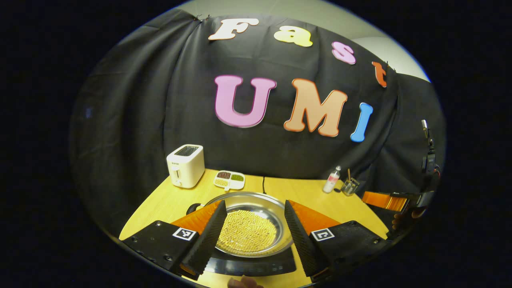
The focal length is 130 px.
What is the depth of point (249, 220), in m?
0.338
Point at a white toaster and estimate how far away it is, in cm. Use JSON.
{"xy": [186, 165], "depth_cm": 45.2}
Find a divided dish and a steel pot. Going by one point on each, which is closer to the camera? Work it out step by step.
Divided dish: at (229, 180), depth ≈ 62.6 cm
Steel pot: at (256, 200), depth ≈ 40.2 cm
Compare the depths: 40.2 < 62.6
Answer: steel pot
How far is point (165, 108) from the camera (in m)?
0.565
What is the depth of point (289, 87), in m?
0.547
